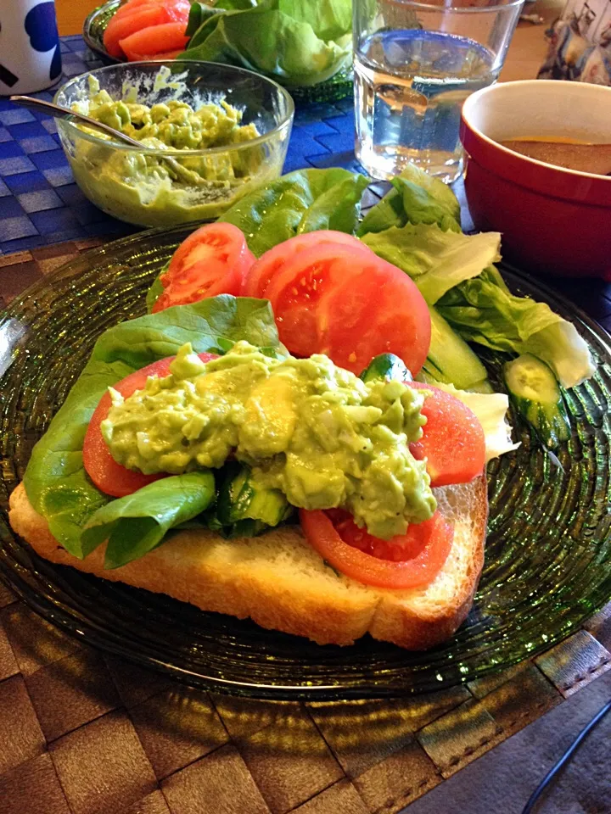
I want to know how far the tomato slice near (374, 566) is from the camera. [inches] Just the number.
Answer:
10.8
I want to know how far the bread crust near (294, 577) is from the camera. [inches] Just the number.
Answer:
11.0
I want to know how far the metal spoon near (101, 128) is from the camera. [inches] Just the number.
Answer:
16.2
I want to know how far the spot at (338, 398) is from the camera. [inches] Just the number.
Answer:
10.4
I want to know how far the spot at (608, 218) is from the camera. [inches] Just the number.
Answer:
14.7
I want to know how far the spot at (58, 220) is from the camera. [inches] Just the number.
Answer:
17.1
